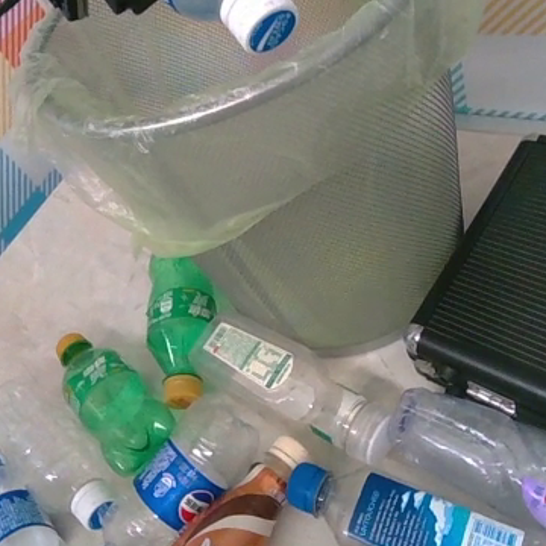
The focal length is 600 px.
(1) To get the white cap at (260, 12) over to the blue label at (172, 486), would it have to go right or left in the image?
Options: left | right
Solution: left
(2) Left or right: which way does the blue label travel to reach the blue cap at (307, 481) in this shot?
Options: right | left
Solution: right
(3) Toward which side of the frame must the green bottle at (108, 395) be moved to get to the white cap at (260, 12)? Say left or right.
Options: right | left
Solution: right
(4) To get the white cap at (260, 12) over to the blue label, would it have to move closer to the camera or farther from the camera?
Options: farther | closer
Solution: farther
(5) Would 700 mm of travel straight ahead put the fingertips short of the green bottle?
Options: No | Yes
Solution: No
